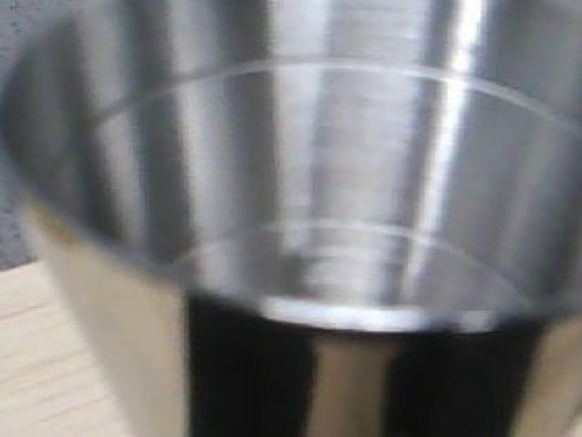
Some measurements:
How much distance separates the camera from pixel (160,143)? Don't use digits. Answer: Nine centimetres
Could you estimate how far pixel (307,56) is from the camera? Don't use digits. Answer: Nine centimetres
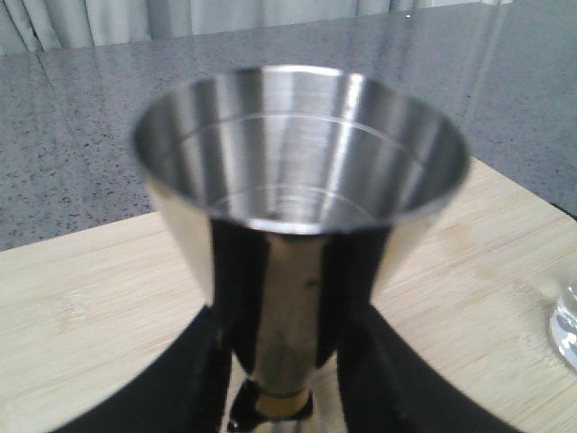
How much distance separates the camera from pixel (175,409)? Don't use digits. Answer: Eight centimetres
Could you estimate how far pixel (201,136) is from the camera? Don't use digits. Answer: Ten centimetres
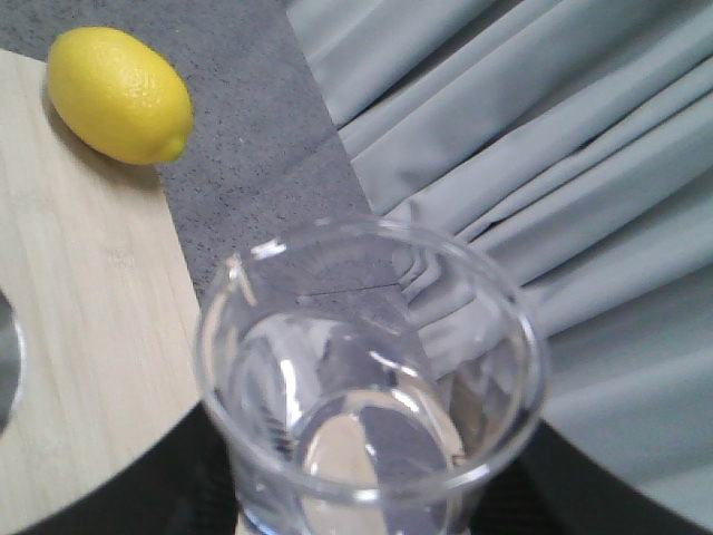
How much distance separates the camera from pixel (534,489)? Don't use digits. Answer: Seven centimetres
Could you estimate how far pixel (662,330) is from the camera? Don't use digits. Answer: Fifty-two centimetres
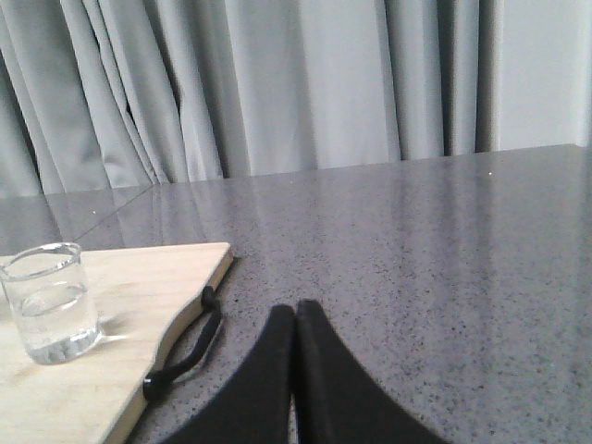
How much distance separates the camera from pixel (262,80)? Don't use digits. Answer: Seventy-one centimetres
Could you estimate how far pixel (419,370) is from the camera? Don't use digits. Answer: Twenty-six centimetres
